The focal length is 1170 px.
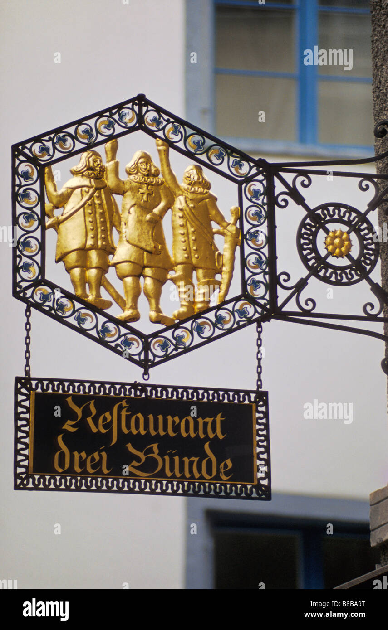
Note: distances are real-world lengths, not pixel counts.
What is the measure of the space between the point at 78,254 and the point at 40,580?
3.02 meters

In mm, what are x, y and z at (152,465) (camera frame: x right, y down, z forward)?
(-167, 604, 4676)

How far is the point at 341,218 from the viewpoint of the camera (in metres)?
4.87

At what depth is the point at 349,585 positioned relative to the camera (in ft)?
15.4

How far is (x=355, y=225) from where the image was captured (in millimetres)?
4887

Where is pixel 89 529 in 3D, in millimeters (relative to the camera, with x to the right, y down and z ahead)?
(-662, 1357, 7379)

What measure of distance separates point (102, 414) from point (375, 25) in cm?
223

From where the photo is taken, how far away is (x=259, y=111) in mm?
8641

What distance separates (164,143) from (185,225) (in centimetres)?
37

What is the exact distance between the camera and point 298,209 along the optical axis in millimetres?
8312

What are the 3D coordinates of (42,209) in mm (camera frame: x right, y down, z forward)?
(-639, -446, 4938)

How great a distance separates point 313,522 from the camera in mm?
7660

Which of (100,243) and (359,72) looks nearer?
(100,243)

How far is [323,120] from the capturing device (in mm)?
8781

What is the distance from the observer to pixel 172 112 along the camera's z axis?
822cm

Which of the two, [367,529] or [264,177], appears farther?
[367,529]

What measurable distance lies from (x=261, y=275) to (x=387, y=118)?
938 millimetres

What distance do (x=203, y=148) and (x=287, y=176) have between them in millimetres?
3116

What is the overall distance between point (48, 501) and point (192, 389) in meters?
2.85

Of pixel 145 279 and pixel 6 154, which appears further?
pixel 6 154

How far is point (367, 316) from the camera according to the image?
4.69 meters
